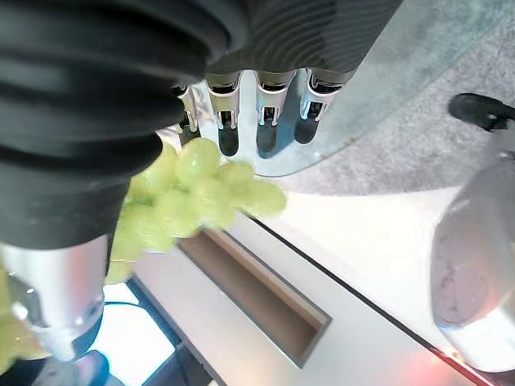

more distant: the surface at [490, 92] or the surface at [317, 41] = surface at [490, 92]
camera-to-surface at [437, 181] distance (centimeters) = 85.8
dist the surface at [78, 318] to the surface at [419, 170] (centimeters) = 99.0
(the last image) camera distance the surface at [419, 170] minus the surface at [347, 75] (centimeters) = 76.6
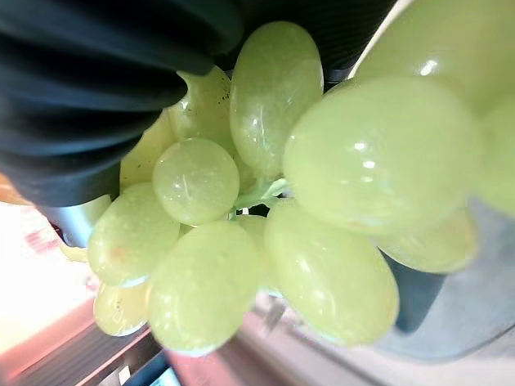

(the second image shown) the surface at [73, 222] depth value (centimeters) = 7.2
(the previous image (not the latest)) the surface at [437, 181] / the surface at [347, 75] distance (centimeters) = 92.2
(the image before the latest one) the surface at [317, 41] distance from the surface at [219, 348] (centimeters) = 155.0
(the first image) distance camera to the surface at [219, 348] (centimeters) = 133.6
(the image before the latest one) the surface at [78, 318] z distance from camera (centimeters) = 8.7
